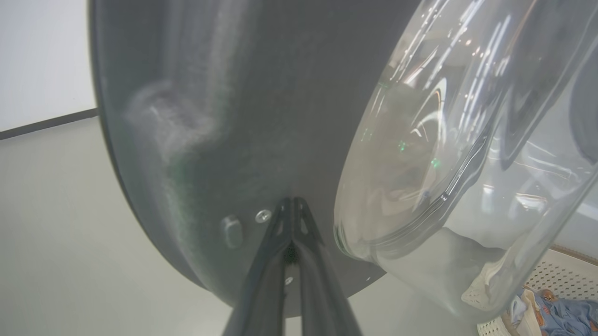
distance the point at (385, 308) and the point at (384, 313)
I need it in cm.
1.0 centimetres
Estimate the camera's range to the point at (175, 283). I need it in cm.
57.2 centimetres
If I'm looking through this camera, how far away is the point at (384, 313), in cm?
51.0 centimetres
Where along the depth axis is the point at (385, 308), counting from the camera, in cm?
51.6 centimetres
